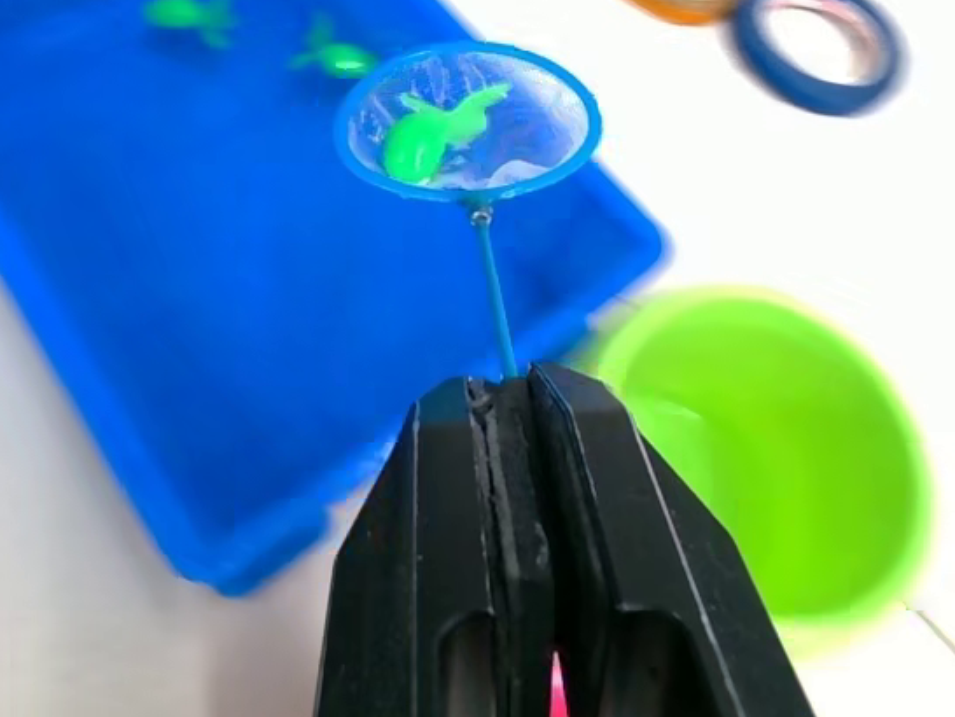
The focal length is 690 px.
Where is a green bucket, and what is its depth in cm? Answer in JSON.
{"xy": [763, 406], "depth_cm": 26.2}
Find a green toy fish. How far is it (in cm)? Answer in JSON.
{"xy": [340, 60], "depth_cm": 33.0}
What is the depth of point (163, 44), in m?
0.322
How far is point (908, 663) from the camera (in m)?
0.279
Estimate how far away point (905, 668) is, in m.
0.278
